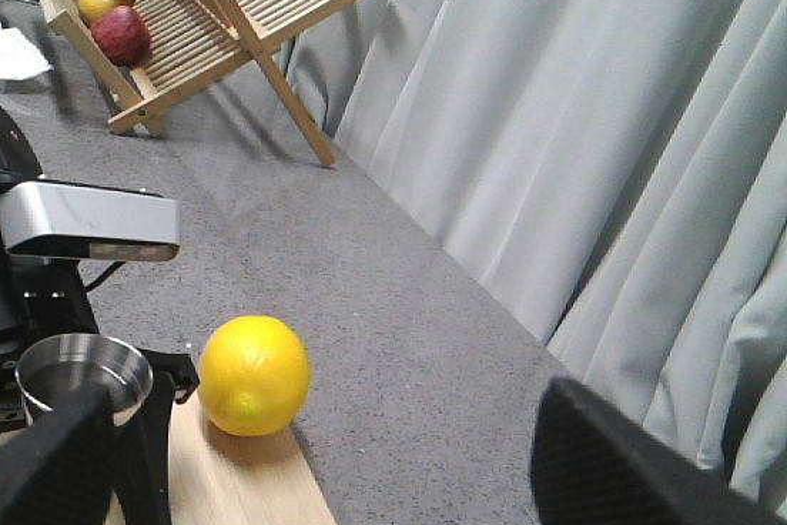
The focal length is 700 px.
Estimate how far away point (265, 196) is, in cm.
78.3
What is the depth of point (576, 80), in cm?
67.6
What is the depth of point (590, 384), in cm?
63.1
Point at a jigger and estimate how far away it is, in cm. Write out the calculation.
Position in the image: (60, 363)
Edge pixels: (14, 375), (151, 382)
Apparent size = sqrt((151 - 14)^2 + (382 - 375)^2) = 137 px
Physical size: about 5.1 cm
Distance from the camera = focal length * physical size / apparent size = 700 * 5.1 / 137 = 26.1 cm
